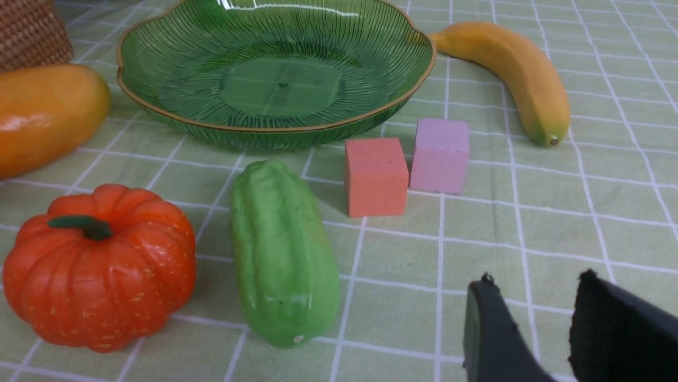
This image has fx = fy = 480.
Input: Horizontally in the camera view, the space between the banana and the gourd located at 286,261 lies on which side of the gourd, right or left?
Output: right
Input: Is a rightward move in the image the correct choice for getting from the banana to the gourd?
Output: no
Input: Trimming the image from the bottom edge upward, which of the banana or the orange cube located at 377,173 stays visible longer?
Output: the banana
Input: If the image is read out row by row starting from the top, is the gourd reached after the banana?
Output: yes
